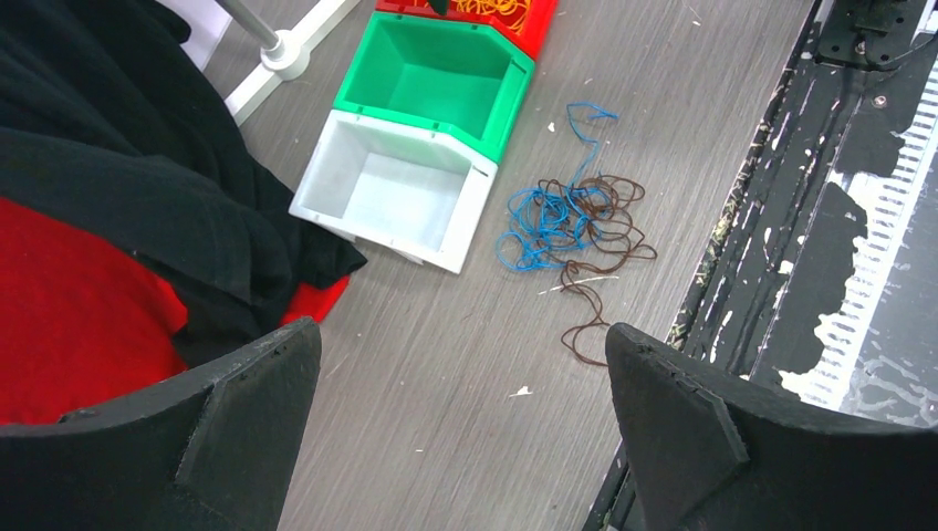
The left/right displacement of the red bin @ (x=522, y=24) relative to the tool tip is 6 centimeters to the right.
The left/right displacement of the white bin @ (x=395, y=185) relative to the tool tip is 8 centimeters to the left.
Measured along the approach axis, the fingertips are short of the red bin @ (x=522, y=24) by 43 centimeters.
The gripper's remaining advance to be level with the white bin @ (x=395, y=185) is 35 centimeters.
